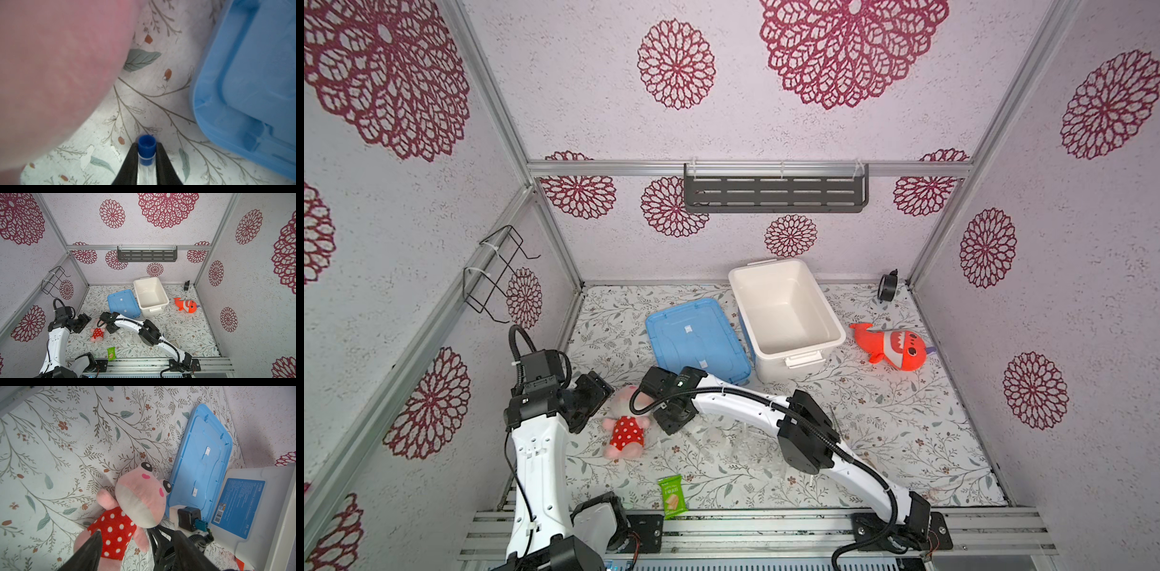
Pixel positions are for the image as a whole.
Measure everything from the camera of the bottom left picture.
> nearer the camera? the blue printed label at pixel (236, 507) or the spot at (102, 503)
spot at (102, 503)
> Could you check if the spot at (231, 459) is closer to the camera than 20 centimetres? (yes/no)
No.
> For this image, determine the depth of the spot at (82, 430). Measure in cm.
19.3
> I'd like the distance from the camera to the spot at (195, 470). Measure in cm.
34.0
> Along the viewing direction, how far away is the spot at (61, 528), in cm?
19.4
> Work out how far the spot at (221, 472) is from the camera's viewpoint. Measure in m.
0.403
